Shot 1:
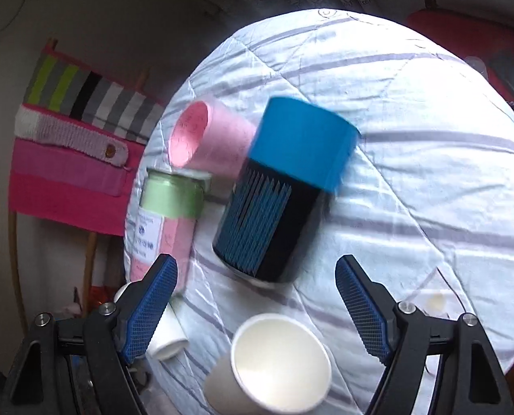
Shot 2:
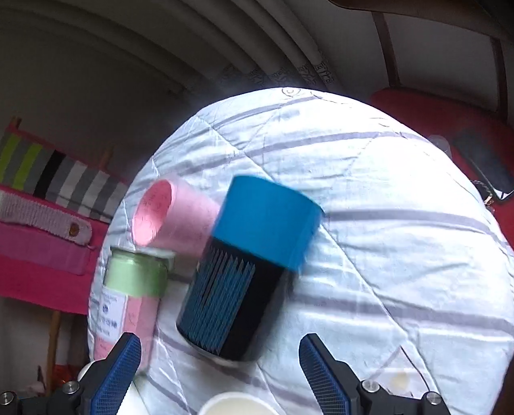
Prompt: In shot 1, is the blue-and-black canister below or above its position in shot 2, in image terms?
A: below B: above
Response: B

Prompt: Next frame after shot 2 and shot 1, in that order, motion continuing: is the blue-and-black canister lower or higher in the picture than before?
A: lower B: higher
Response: B

